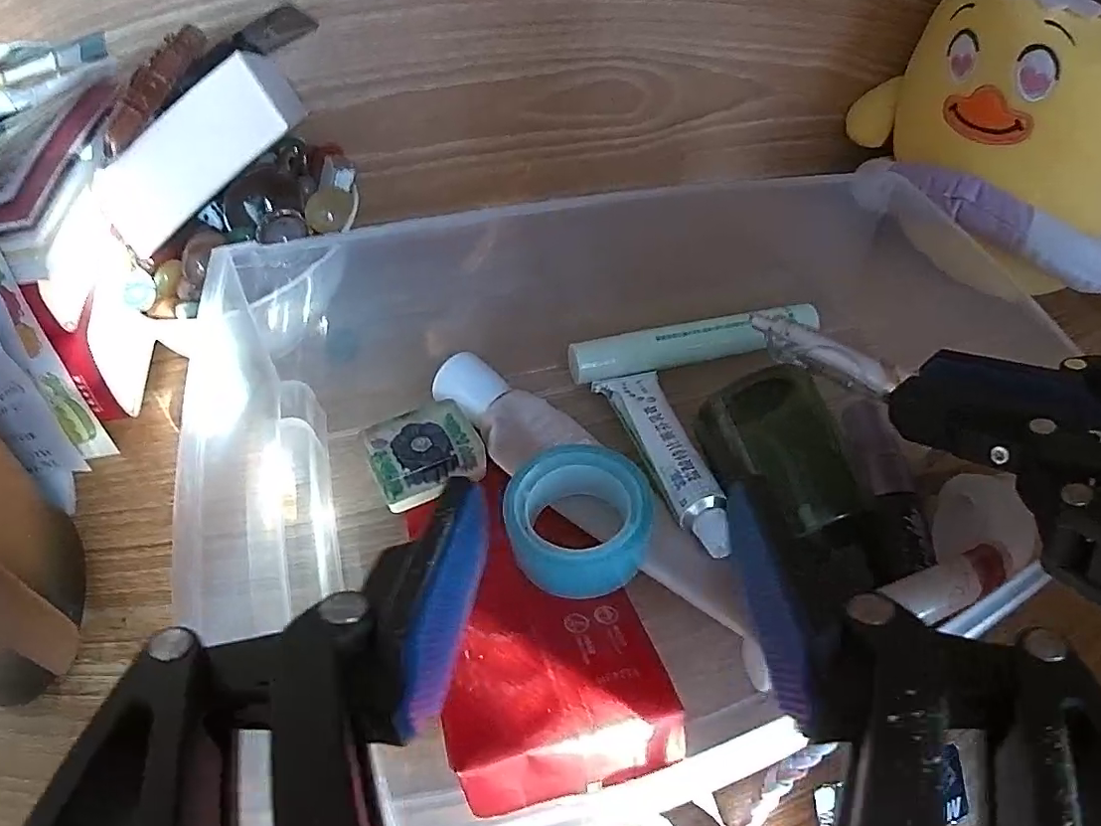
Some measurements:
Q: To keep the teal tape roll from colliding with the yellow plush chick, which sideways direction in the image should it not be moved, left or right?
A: right
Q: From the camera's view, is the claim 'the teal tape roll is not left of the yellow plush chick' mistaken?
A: yes
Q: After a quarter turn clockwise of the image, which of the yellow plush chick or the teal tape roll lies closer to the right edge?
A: the yellow plush chick
